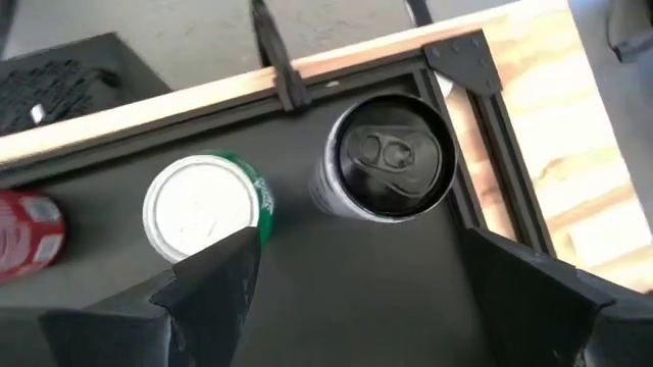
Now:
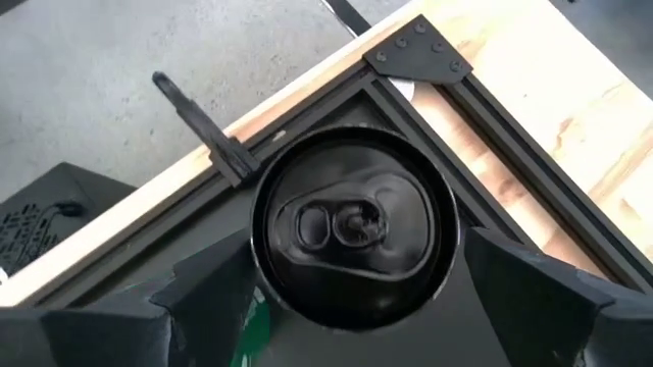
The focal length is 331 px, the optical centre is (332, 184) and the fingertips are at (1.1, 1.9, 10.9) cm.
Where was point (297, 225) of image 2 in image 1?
[361, 144]
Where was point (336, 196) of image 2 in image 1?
[390, 135]
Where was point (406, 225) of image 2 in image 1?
[423, 169]
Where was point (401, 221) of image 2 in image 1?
[421, 165]
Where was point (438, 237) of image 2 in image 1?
[437, 183]
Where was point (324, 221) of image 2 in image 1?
[378, 148]
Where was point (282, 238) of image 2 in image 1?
[350, 147]
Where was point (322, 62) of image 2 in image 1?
[384, 37]
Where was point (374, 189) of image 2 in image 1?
[413, 140]
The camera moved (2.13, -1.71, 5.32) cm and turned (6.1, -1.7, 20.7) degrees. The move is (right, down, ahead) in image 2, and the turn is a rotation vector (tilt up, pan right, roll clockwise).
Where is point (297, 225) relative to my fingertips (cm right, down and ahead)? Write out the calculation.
In image 1: (361, 144)
Lens distortion: small
Corrected for the turn = (361, 144) rotated by (-6.1, 1.7, -20.7) degrees = (361, 169)
Shift in x = 361 - 297 = 64 px
Pixels from centre = 361 - 332 = 29 px
Depth = (focal length * move right - pixels from centre * move ahead) / shift = (331 * 2.13 - 29 * 5.32) / 64 = (705.03 - 154.28) / 64 = 550.75 / 64 = 8.6 cm
Right of the camera = (x - centre x) * depth / focal length = (297 - 332) * 8.6 / 331 = -0.9 cm
Down from the camera = (y - centre y) * depth / focal length = (225 - 184) * 8.6 / 331 = 1.1 cm
Offset = (right, down, depth) - fingertips = (-0.9, 1.1, 8.6) - (1.1, 1.9, 10.9) = (-2.0, -0.8, -2.3) cm
Between the fingers? maybe
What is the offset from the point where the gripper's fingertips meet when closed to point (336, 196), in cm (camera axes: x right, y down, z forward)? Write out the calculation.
In image 1: (390, 135)
Lens distortion: small
Corrected for the turn = (390, 135) rotated by (-6.1, 1.7, -20.7) degrees = (384, 151)
Shift in x = 384 - 336 = 48 px
Pixels from centre = 384 - 332 = 52 px
Depth = (focal length * move right - pixels from centre * move ahead) / shift = (331 * 2.13 - 52 * 5.32) / 48 = (705.03 - 276.64) / 48 = 428.39 / 48 = 8.9 cm
Right of the camera = (x - centre x) * depth / focal length = (336 - 332) * 8.9 / 331 = 0.1 cm
Down from the camera = (y - centre y) * depth / focal length = (196 - 184) * 8.9 / 331 = 0.3 cm
Offset = (right, down, depth) - fingertips = (0.1, 0.3, 8.9) - (1.1, 1.9, 10.9) = (-1.0, -1.6, -2.0) cm
Between the fingers? no
